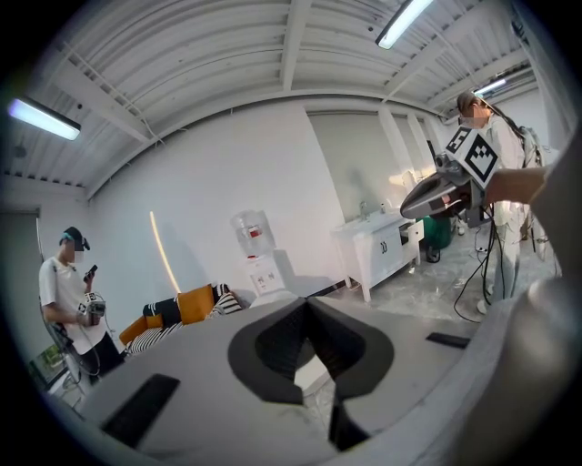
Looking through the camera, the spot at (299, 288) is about 1.63 m away.
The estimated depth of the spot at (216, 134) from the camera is 1.38 m.
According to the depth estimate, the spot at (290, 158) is 1.57 m from the camera.
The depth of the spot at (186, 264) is 1.37 m.
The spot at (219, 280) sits 1.45 m from the camera.
